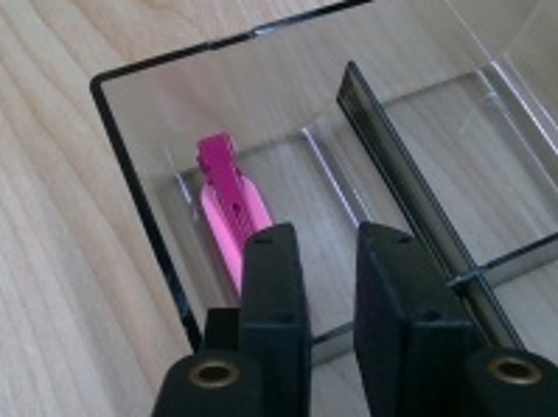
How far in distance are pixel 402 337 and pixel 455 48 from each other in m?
0.117

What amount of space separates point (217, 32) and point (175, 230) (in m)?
0.068

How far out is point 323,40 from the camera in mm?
140

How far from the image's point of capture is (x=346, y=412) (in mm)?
140

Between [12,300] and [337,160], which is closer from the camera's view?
[12,300]

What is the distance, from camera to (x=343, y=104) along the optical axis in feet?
0.544

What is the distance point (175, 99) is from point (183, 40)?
0.057 m

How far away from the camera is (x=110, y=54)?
17.9 centimetres

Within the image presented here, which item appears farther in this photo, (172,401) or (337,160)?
(337,160)

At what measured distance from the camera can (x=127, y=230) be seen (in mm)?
156

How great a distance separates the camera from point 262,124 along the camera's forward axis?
16.0cm

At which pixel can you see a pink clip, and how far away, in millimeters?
(228, 205), 151 millimeters

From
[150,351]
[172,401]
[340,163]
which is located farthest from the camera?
[340,163]

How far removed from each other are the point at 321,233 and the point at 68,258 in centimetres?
6.4

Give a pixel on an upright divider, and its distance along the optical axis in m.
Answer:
(410,197), 0.151 m

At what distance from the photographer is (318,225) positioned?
6.29 inches

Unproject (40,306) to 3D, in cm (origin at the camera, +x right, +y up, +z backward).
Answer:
(-5.8, -2.4, -14.5)

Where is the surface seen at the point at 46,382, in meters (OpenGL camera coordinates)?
(-0.054, -0.040, -0.138)

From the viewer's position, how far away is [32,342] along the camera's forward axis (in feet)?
0.464
